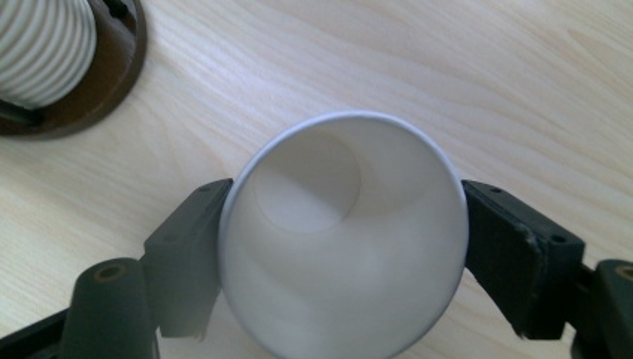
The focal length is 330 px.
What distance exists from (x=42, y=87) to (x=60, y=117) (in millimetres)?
16

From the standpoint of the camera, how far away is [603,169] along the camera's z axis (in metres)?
0.187

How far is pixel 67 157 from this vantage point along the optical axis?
159 mm

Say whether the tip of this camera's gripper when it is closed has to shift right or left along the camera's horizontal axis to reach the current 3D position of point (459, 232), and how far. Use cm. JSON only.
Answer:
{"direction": "right", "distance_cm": 3.2}

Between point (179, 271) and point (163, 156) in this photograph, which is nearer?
point (179, 271)

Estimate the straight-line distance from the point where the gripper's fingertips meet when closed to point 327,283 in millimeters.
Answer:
32

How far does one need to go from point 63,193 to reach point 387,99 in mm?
172

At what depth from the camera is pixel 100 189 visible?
16.0 centimetres

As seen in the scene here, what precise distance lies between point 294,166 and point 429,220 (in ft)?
0.270

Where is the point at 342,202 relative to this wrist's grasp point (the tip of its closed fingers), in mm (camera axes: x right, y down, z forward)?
(5, 4, 58)

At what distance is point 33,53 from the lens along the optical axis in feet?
0.404

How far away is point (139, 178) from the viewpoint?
162 millimetres

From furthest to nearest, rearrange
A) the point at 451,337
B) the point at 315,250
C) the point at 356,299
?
the point at 451,337
the point at 315,250
the point at 356,299

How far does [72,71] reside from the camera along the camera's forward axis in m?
0.143

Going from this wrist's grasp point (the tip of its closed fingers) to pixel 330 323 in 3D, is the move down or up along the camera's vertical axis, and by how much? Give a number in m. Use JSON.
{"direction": "down", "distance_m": 0.034}

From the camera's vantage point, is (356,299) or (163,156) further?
(163,156)

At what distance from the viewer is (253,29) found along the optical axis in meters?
0.171

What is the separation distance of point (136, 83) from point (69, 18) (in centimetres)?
3.7

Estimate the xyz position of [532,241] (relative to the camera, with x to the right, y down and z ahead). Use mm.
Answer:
(46, 13, 69)

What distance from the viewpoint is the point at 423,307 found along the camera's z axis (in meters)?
0.093

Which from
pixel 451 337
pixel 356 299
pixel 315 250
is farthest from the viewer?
pixel 451 337

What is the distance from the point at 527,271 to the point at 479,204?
21 millimetres

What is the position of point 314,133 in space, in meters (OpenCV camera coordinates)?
(0.000, -0.024, 0.170)

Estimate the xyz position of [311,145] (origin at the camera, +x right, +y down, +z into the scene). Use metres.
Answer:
(-0.002, -0.018, 0.170)

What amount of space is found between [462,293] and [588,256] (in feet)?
0.257

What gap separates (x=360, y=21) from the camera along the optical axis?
17.7 centimetres

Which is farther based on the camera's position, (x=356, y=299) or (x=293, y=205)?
(x=293, y=205)
